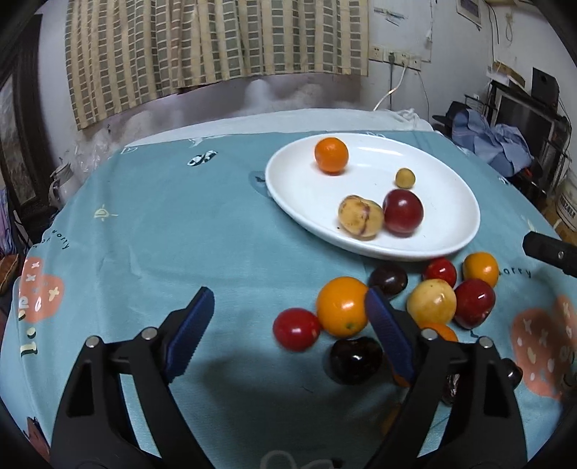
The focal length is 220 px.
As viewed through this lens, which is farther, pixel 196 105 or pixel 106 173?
pixel 196 105

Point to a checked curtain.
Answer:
(216, 47)

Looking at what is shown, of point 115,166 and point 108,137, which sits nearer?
point 115,166

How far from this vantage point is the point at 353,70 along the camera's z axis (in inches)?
29.10

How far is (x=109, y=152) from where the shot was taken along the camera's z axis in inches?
32.85

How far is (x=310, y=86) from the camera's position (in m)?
0.878

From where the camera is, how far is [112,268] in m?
0.163

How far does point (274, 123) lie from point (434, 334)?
0.494 m

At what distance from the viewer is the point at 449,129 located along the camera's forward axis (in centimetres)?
81.4

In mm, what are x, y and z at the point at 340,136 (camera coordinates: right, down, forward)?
(81, -144, 320)

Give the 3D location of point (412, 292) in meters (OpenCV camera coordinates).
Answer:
(0.087, 0.044, 0.133)

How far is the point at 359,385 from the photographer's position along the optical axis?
0.106m

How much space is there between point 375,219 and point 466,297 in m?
0.099

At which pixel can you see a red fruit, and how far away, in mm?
(402,212), 174 mm

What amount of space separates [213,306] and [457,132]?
1177 millimetres

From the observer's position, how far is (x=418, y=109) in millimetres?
970

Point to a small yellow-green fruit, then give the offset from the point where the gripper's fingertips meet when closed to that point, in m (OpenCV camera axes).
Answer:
(405, 178), offset (0.144, -0.098, 0.112)

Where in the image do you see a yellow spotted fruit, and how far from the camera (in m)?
(360, 215), 0.174 m

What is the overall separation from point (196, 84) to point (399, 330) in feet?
3.085

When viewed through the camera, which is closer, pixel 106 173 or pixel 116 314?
pixel 116 314

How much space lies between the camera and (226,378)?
0.113 meters

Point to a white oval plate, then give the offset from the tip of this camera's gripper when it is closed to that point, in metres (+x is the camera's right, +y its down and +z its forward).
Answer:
[451,202], offset (0.204, -0.068, 0.092)
